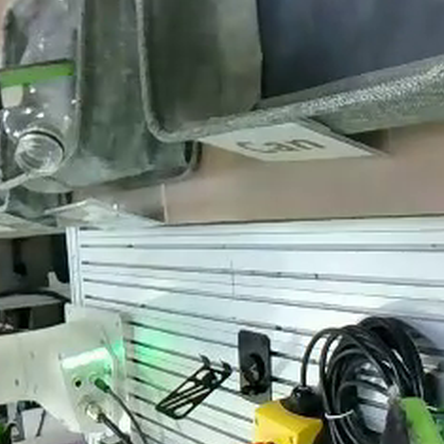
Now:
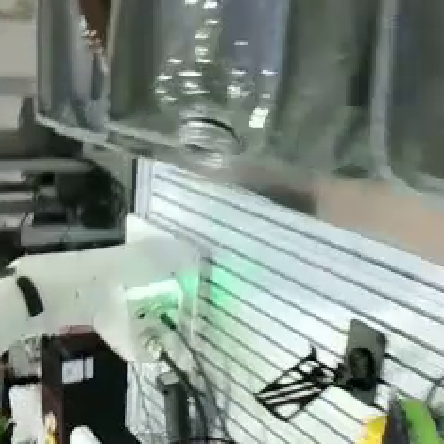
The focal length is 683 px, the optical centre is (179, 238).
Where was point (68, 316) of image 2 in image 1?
[11, 397]
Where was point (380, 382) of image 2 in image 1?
[273, 380]
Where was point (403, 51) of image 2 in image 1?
[159, 42]
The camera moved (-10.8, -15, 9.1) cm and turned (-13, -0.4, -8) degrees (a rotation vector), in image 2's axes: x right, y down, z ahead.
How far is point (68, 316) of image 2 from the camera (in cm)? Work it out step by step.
Match in image 1: (11, 397)
Lens distortion: too large to triangulate
Depth by eye ≈ 96.4 cm
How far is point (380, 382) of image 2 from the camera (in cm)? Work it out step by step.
Match in image 1: (273, 380)
Lens distortion: too large to triangulate
Depth by eye ≈ 68.6 cm
